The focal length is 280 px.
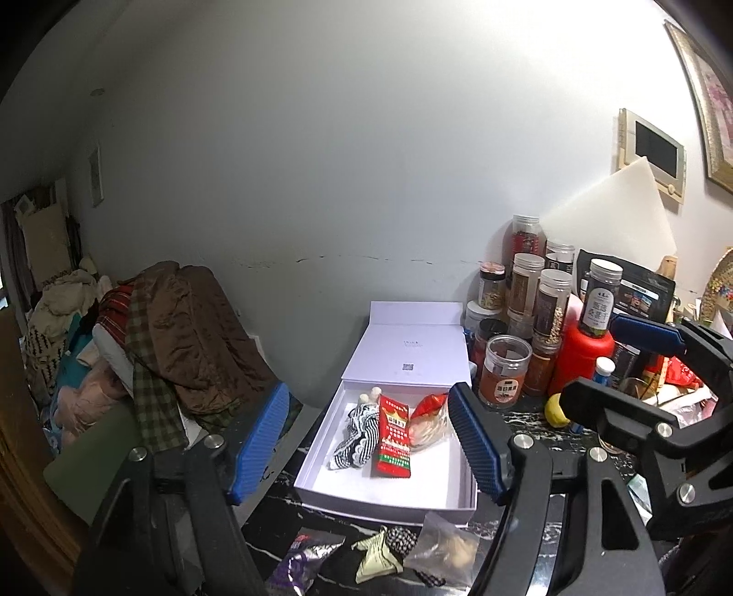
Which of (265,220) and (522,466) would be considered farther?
(265,220)

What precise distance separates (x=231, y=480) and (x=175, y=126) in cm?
115.4

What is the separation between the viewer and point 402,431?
1.308 ft

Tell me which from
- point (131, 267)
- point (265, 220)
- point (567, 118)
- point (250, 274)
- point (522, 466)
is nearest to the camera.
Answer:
point (522, 466)

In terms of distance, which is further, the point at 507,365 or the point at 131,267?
the point at 131,267

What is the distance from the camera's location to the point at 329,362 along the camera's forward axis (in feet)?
2.839

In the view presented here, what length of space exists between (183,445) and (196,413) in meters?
0.103

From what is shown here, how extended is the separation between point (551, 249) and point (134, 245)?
1641mm

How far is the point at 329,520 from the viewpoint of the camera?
0.292 m

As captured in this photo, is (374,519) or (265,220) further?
(265,220)

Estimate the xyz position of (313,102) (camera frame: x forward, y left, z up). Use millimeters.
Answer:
(538, 128, 504)

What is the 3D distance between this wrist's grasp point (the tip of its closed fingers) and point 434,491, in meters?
0.298

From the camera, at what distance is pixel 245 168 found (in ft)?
2.207

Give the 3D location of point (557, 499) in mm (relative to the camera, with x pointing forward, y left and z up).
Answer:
(258, -270, -266)

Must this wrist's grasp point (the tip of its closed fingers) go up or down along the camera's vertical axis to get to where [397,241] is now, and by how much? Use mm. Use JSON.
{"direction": "up", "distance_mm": 192}

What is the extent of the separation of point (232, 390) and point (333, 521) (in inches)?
23.57

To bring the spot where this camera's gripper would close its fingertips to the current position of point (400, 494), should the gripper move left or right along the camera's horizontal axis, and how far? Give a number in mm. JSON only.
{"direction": "right", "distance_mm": 47}

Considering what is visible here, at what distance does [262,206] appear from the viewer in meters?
0.709

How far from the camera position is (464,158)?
49.9 centimetres

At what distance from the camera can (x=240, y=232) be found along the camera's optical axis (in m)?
0.770

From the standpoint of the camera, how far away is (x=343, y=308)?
75.9cm

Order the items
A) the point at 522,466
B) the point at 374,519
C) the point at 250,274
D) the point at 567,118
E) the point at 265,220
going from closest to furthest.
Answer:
1. the point at 522,466
2. the point at 374,519
3. the point at 567,118
4. the point at 265,220
5. the point at 250,274

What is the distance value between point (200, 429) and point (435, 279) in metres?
0.777

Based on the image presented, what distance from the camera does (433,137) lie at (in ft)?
1.640

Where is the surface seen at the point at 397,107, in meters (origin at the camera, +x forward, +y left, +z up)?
(0.491, -0.069, 0.439)

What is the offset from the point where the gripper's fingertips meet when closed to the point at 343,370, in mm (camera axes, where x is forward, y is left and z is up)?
(730, 69, -153)

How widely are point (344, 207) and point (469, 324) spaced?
0.394m
